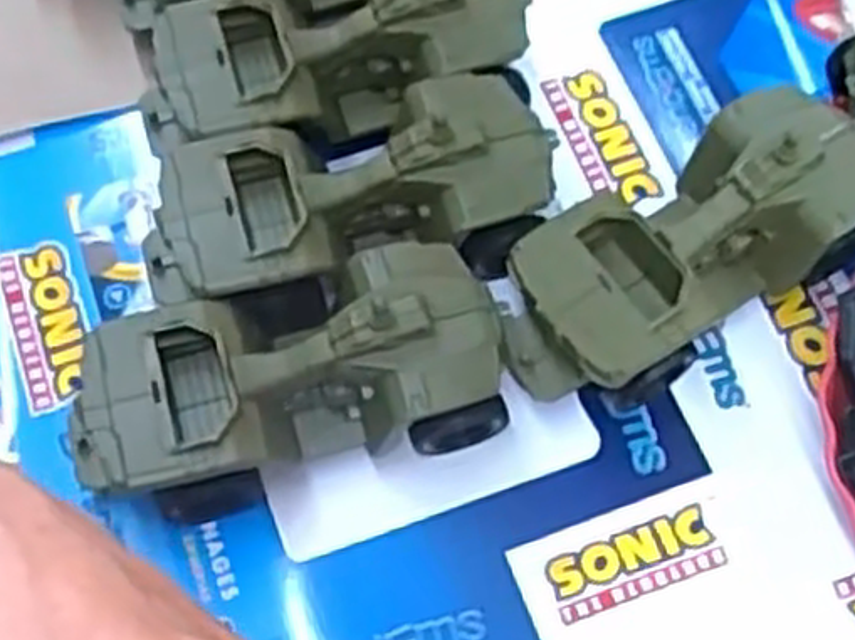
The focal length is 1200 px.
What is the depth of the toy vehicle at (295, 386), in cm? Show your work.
Edge pixels: (77, 392), (502, 335)
Physical span ~ 19.0 cm
Apparent span = sqrt((502 - 77)**2 + (392 - 335)**2) = 429 px
Depth = focal length * physical span / apparent span = 1200 * 19.0 / 429 = 53.1 cm
